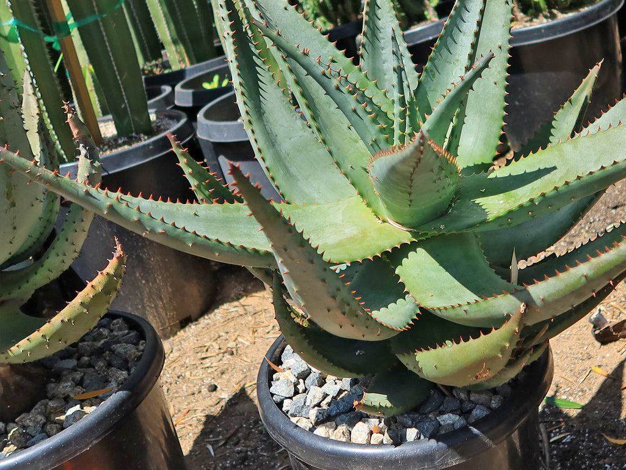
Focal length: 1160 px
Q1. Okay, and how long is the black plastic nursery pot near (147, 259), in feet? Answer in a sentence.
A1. The length of the black plastic nursery pot near (147, 259) is about 0.9 feet.

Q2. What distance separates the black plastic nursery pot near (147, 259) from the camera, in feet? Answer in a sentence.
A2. From the look of it, the black plastic nursery pot near (147, 259) is 5.1 feet from the camera.

